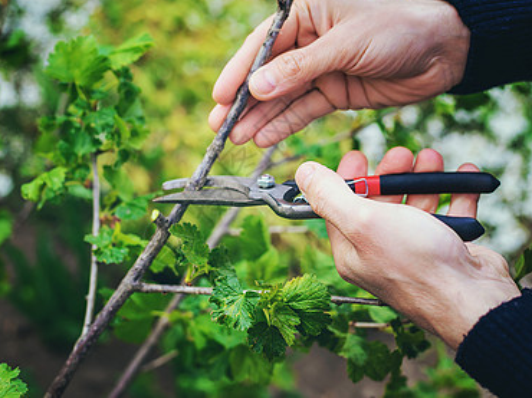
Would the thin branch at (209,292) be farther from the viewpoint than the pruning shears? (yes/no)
No.
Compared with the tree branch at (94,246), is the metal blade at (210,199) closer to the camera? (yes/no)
Yes.
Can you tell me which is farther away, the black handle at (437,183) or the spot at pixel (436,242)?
The black handle at (437,183).
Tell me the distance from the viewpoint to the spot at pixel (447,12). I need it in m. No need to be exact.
0.39 metres.
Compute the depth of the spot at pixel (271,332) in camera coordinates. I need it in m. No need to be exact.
0.28 metres.
